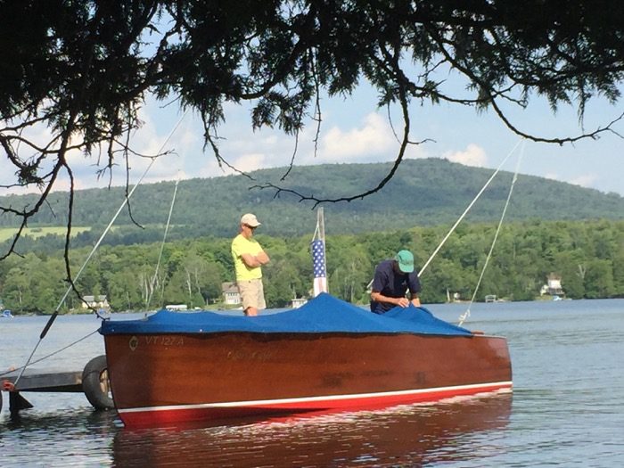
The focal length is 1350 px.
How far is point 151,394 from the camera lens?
15.0 m

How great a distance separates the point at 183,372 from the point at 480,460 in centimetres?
382

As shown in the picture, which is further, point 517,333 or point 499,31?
point 517,333

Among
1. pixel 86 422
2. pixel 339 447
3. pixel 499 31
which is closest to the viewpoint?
pixel 499 31

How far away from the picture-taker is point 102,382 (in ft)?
60.3

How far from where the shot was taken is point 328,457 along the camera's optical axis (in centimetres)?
1286

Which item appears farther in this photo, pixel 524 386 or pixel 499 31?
pixel 524 386

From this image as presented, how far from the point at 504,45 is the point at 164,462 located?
696 centimetres

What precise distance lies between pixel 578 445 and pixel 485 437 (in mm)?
1116

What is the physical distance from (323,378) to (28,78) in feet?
29.8

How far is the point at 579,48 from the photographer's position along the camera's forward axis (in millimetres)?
6902

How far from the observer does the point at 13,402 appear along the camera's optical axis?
19.3m

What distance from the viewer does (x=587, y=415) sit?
56.2 feet

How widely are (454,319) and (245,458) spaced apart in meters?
62.0

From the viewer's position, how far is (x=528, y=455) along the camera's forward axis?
1291 cm

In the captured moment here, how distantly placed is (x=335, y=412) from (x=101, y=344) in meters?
32.5

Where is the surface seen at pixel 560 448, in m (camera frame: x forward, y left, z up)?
(13.41, -2.46, -2.13)

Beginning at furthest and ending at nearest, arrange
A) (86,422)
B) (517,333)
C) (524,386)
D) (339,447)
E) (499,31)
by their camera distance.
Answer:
(517,333), (524,386), (86,422), (339,447), (499,31)

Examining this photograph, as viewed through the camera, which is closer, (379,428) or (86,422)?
(379,428)

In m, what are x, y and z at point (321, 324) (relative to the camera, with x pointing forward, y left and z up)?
(15.44, -0.11, -1.03)

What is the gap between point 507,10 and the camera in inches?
270

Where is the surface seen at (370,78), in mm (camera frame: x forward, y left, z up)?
(7719, -333, 890)

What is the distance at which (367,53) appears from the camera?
7.46 m
